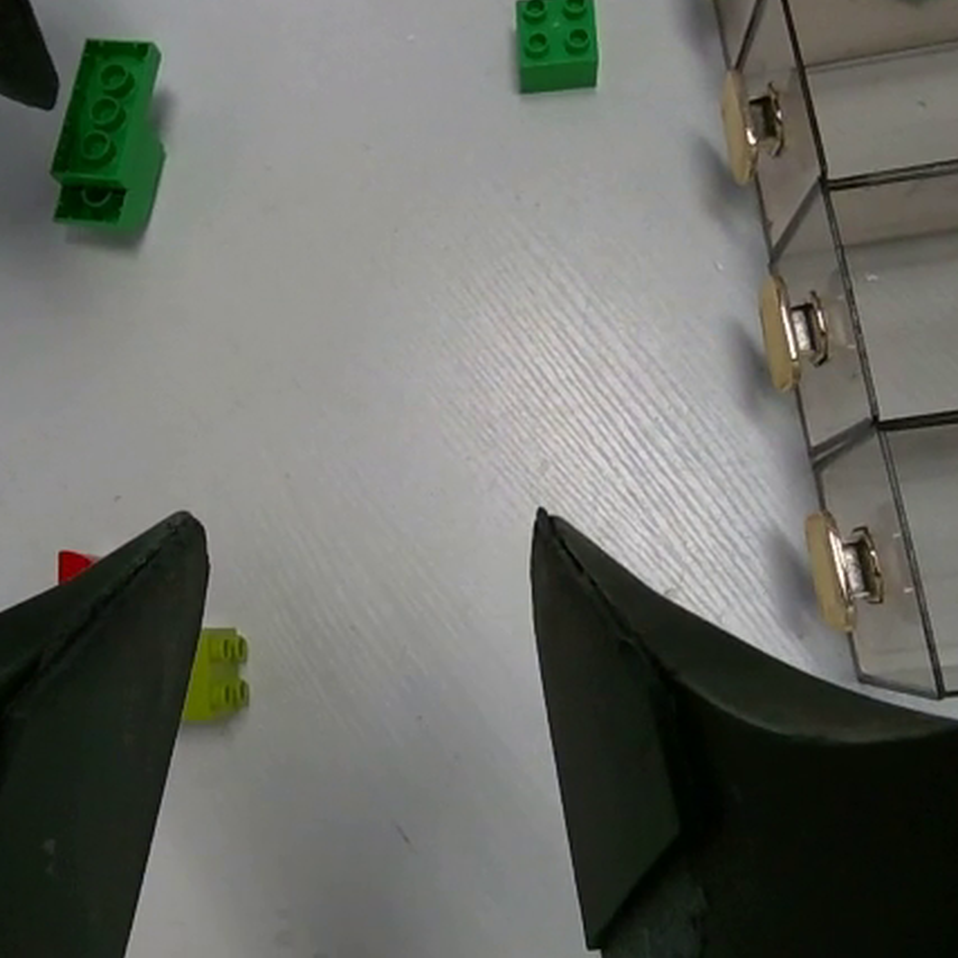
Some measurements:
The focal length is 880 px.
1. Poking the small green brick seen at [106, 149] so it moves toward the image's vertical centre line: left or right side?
Left.
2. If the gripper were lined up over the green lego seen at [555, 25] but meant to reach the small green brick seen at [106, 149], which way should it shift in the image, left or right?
Left.
